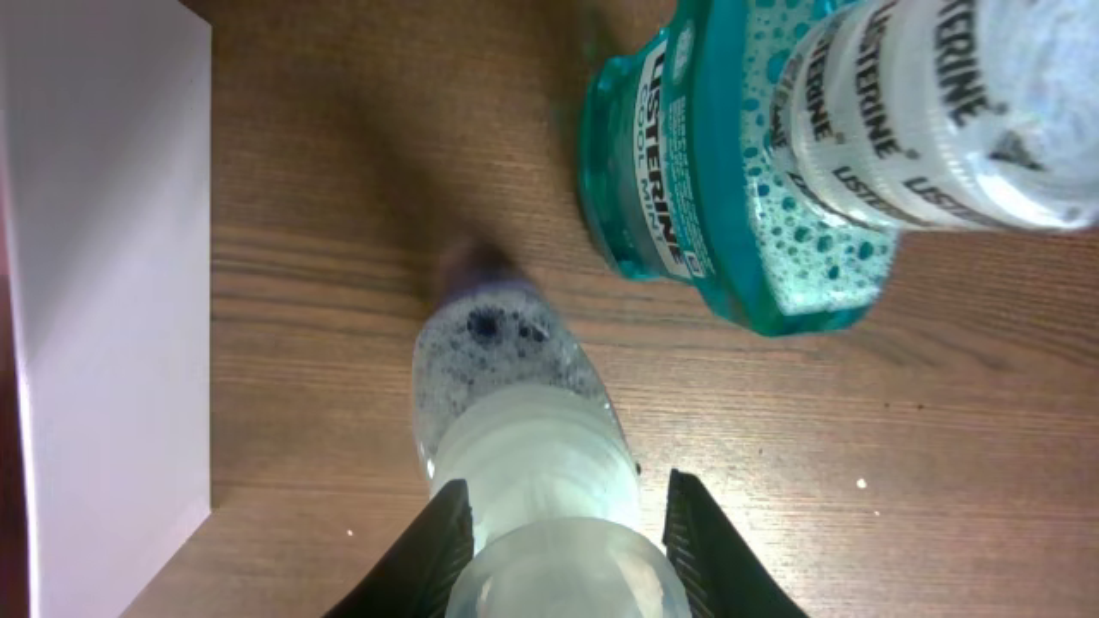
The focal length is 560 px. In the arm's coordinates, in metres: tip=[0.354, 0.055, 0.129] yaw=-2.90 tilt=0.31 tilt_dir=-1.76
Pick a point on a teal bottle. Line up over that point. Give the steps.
Teal bottle: at (699, 222)
Where the gripper would land: (502, 343)
Error right in the image ~ 0.033 m
Error up in the image ~ 0.049 m
Image right, in the arm's axes = (cos(yaw), sin(yaw)) = (cos(-2.90), sin(-2.90)) = (-0.971, -0.239)
Image up, in the arm's axes = (-sin(yaw), cos(yaw)) = (0.239, -0.971)
Move = error right * image right + error up * image up = 0.033 * (-0.971, -0.239) + 0.049 * (0.239, -0.971) = (-0.020, -0.055) m
Target = tip + move = (0.354, 0.055) + (-0.020, -0.055) = (0.334, 0.000) m
Length of the move = sqrt((-0.020)**2 + (-0.055)**2) = 0.059 m
Already lined up (within 0.02 m)? 0.059 >= 0.02, so no
